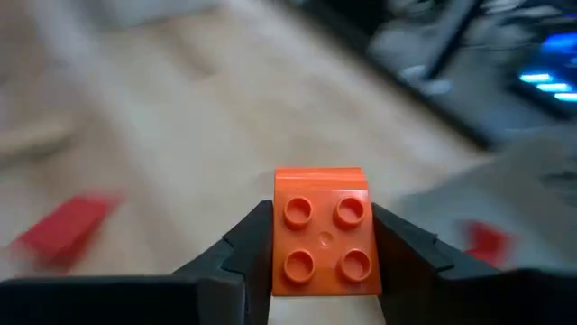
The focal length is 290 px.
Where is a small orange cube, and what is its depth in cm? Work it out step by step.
Pixel: (324, 229)
Edges: (327, 168), (327, 295)
Size in the image = 295 − 168 = 127 px
Actual size ≈ 3.9 cm
Depth = focal length × actual size / size in the image = 290 × 3.9 / 127 = 8.9 cm
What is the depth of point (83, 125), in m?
0.270
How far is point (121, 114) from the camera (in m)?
0.286
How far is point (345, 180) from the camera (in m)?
0.095
